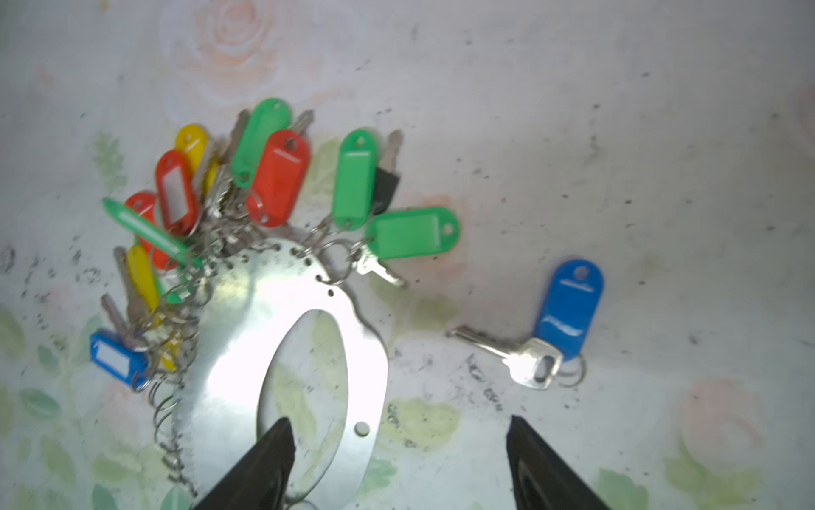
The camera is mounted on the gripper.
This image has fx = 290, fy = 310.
Sideways direction to move the gripper toward the red tag located at (287, 153)?
left
Name the horizontal side of the gripper, as seen in the picture, where the blue tag located at (575, 287) is.
right
The blue tag located at (575, 287) is fixed in place; which horizontal direction should the green tag located at (414, 232) be shifted to reach it?
right
Should the blue tag located at (575, 287) go down or up in the frame in order to reach the red tag located at (287, 153)?
up
If the robot picked up the red tag located at (287, 153), which way would it have to carry it in the image to reach the green tag located at (414, 232), down or up?
down
Would the gripper's fingertips be short of the red tag located at (287, 153) after a 5.8 centimeters push forward? (Y/N)
Y.
